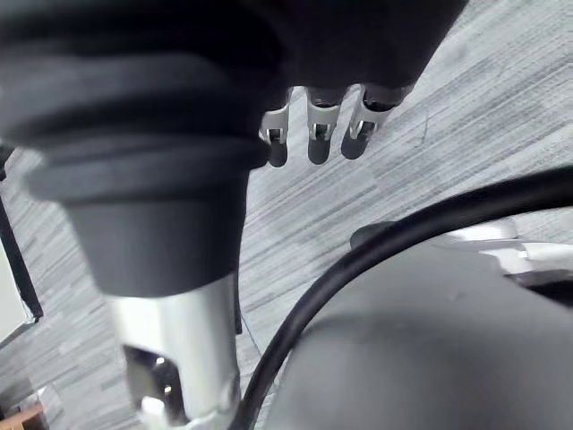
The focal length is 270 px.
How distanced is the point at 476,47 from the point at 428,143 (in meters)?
0.17

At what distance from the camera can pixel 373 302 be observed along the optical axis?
0.11 meters

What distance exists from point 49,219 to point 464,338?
3.668 feet

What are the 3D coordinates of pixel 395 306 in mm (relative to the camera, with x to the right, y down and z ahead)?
(44, 31, 103)

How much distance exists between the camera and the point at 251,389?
11.6 cm

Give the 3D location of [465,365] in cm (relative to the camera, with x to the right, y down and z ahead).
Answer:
(5.1, 3.9, 7.4)

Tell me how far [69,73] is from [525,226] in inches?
24.28

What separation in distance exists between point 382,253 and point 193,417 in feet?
0.23

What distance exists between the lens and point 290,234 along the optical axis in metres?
0.61

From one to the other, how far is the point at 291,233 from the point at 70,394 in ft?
3.30

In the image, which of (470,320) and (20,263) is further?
(20,263)

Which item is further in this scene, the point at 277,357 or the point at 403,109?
the point at 403,109

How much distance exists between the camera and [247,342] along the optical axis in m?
0.66

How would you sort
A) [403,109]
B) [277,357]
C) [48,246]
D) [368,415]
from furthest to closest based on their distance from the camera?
[48,246] > [403,109] > [277,357] > [368,415]

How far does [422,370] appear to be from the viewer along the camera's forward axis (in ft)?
0.25

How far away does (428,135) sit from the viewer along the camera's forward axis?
48.7 cm

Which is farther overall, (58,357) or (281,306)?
(58,357)

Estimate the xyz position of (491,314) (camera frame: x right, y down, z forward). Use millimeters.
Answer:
(68, 29, 87)

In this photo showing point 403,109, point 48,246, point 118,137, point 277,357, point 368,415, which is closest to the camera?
point 118,137

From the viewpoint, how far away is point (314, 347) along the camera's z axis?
102 millimetres

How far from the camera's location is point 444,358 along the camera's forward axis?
0.254 feet

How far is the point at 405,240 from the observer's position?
0.08 m

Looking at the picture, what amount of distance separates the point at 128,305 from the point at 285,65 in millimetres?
67
